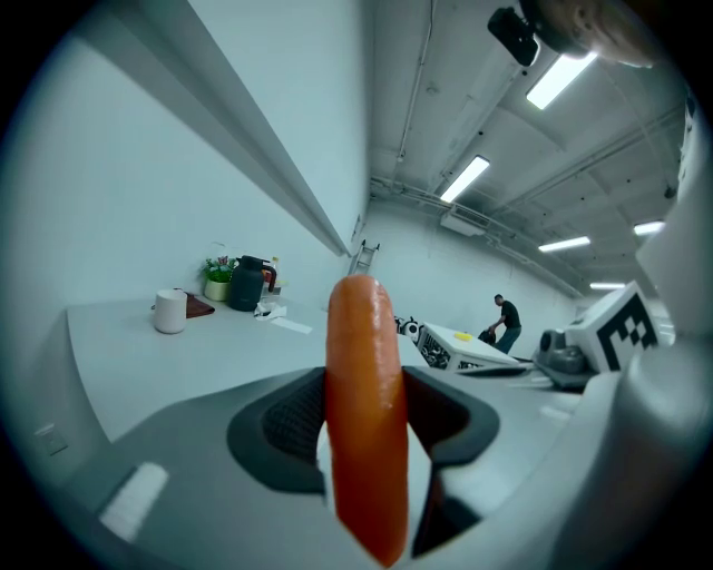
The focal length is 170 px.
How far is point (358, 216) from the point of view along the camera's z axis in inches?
113.76

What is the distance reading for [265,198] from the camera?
2.616 ft

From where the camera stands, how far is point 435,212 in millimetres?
3705

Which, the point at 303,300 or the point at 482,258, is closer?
the point at 303,300

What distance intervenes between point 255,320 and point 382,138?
8.903ft

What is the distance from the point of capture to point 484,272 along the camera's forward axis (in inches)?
143.41

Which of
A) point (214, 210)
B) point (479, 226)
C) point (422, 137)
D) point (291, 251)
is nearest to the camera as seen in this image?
point (214, 210)

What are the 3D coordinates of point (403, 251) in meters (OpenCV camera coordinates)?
(1.030, -0.799, 3.758)

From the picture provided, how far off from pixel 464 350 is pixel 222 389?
1165 millimetres

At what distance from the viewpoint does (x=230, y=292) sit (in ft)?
1.867

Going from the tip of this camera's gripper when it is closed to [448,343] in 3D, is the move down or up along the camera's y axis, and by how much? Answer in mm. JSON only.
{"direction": "down", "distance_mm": 338}

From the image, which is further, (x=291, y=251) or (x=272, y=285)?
(x=291, y=251)

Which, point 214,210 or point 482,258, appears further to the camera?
point 482,258

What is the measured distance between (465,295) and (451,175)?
106.04 inches

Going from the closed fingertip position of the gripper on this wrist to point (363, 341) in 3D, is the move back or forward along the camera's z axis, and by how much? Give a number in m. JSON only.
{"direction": "back", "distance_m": 0.025}

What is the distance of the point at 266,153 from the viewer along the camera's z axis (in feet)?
2.053

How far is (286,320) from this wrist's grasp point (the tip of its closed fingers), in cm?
63.7

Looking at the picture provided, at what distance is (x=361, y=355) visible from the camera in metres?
0.081

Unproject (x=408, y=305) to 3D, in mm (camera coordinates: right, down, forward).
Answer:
(1122, 459, 3735)

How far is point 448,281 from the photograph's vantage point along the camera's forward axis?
369.9cm

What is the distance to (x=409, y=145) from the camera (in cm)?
207.0

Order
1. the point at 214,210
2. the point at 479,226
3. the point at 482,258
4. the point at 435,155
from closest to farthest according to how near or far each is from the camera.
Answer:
the point at 214,210 → the point at 435,155 → the point at 479,226 → the point at 482,258

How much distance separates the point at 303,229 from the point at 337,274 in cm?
179.2

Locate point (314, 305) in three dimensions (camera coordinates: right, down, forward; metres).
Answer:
(-0.638, 0.289, 2.357)

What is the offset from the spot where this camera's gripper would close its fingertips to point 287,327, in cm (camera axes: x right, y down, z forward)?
(-27.4, 10.5, 48.0)

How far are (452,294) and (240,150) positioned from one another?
426.2 centimetres

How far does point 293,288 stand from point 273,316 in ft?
3.106
